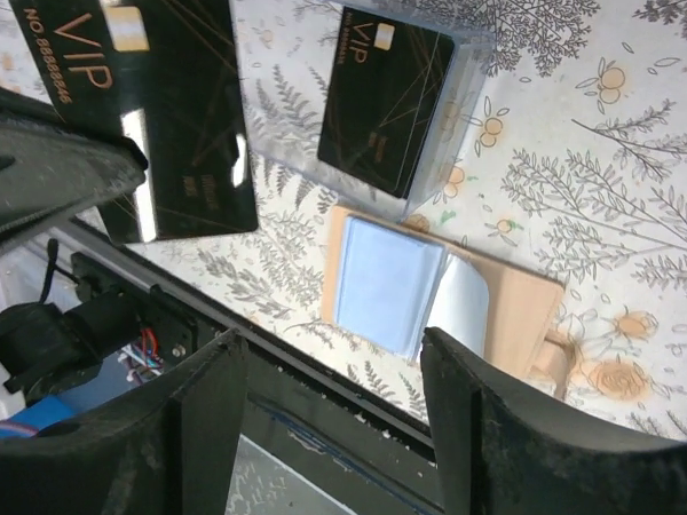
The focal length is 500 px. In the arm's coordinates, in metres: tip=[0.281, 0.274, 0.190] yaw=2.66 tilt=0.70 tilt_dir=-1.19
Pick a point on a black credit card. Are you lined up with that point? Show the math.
Black credit card: pixel (394, 56)
Going straight down, the gripper lands at: (506, 193)
Gap right in the image ≈ -0.050 m
Gap up in the image ≈ 0.074 m
Image right, in the arm's axes = (cos(yaw), sin(yaw)) = (cos(2.66), sin(2.66)) = (-0.886, 0.463)
Image up, in the arm's axes = (-sin(yaw), cos(yaw)) = (-0.463, -0.886)
Move = gap right × image right + gap up × image up = -0.050 × (-0.886, 0.463) + 0.074 × (-0.463, -0.886) = (0.010, -0.089) m
Target = tip + move = (0.281, 0.274) + (0.010, -0.089) = (0.291, 0.185) m
Length of the move = √(0.010² + (-0.089)²) = 0.090 m
Lined up (within 0.02 m)? 0.090 ≥ 0.02, so no
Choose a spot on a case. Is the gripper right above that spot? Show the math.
Case: pixel (361, 102)
Going straight down, the gripper lands at: (506, 193)
Gap right in the image ≈ -0.070 m
Gap up in the image ≈ 0.052 m
Image right, in the arm's axes = (cos(yaw), sin(yaw)) = (cos(2.66), sin(2.66)) = (-0.886, 0.463)
Image up, in the arm's axes = (-sin(yaw), cos(yaw)) = (-0.463, -0.886)
Move = gap right × image right + gap up × image up = -0.070 × (-0.886, 0.463) + 0.052 × (-0.463, -0.886) = (0.038, -0.078) m
Target = tip + move = (0.281, 0.274) + (0.038, -0.078) = (0.319, 0.196) m
Length of the move = √(0.038² + (-0.078)²) = 0.087 m
Lined up (within 0.02 m)? 0.087 ≥ 0.02, so no
